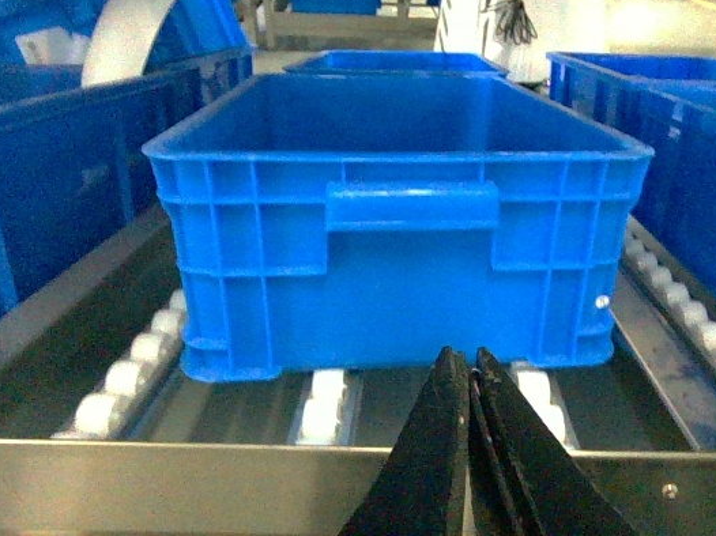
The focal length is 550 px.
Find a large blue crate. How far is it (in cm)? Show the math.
Location: (368, 222)
Edges: (172, 231), (629, 211)
Size in pixels = √((629 - 172)² + (231 - 211)²) = 457 px
Actual size ≈ 29.1 cm
Distance from the camera = focal length × actual size / size in pixels = 550 × 29.1 / 457 = 35.0 cm
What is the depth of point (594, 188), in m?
0.35
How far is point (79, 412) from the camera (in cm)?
35.9
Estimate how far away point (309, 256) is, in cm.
34.7
